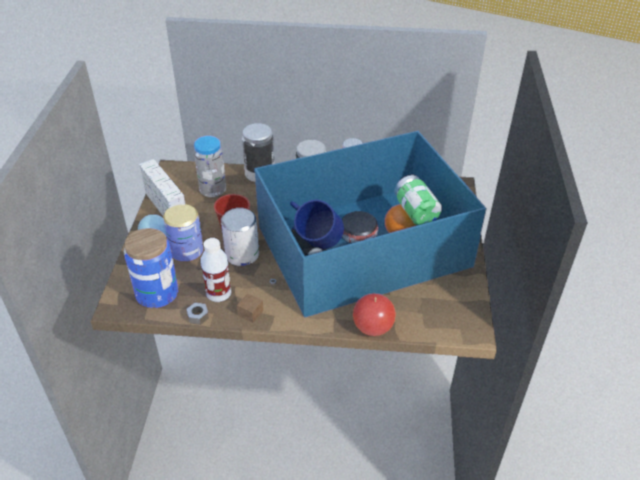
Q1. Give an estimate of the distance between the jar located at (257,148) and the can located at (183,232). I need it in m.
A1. 0.31 m.

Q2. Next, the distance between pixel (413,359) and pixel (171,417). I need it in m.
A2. 0.87 m.

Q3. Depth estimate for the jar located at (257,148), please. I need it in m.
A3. 1.65 m.

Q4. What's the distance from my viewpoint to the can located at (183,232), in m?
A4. 1.46 m.

